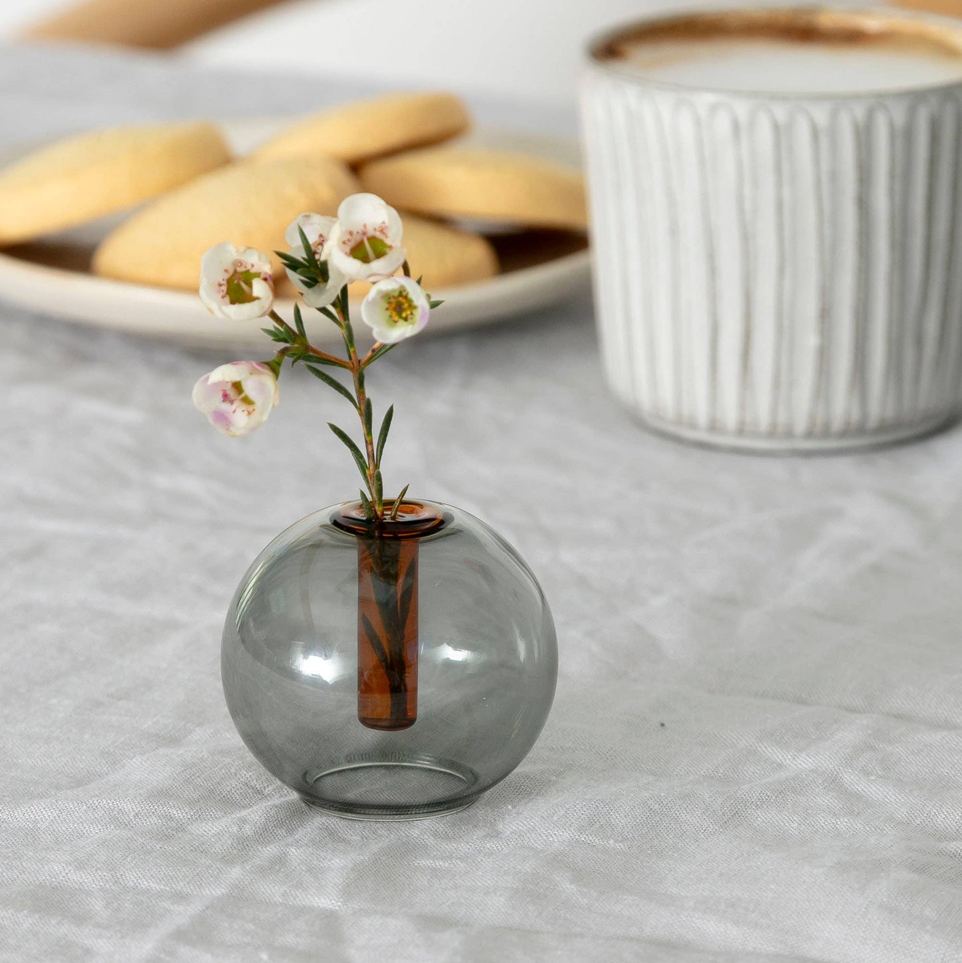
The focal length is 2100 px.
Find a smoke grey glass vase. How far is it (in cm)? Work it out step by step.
Pixel: (389, 660)
Edges: (222, 656), (556, 662)
Span in pixels = √((556 - 222)² + (662 - 656)²) = 334 px
True span ≈ 7.5 cm
Depth = focal length · true span / span in pixels = 2100 · 7.5 / 334 = 47.2 cm
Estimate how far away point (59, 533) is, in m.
0.648
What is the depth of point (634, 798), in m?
0.499
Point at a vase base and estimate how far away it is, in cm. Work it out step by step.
Pixel: (391, 788)
Edges: (301, 794), (480, 794)
Span in pixels = 480 - 301 = 179 px
True span ≈ 4.1 cm
Depth = focal length · true span / span in pixels = 2100 · 4.1 / 179 = 48.1 cm
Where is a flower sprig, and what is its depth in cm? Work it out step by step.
Pixel: (327, 295)
Edges: (349, 196), (364, 511)
Span in pixels = √((364 - 349)² + (511 - 196)²) = 315 px
True span ≈ 6.8 cm
Depth = focal length · true span / span in pixels = 2100 · 6.8 / 315 = 45.3 cm
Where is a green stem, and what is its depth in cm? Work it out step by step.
Pixel: (361, 405)
Edges: (344, 297), (381, 518)
Span in pixels = √((381 - 344)² + (518 - 297)²) = 224 px
True span ≈ 4.9 cm
Depth = focal length · true span / span in pixels = 2100 · 4.9 / 224 = 45.9 cm
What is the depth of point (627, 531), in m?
0.654
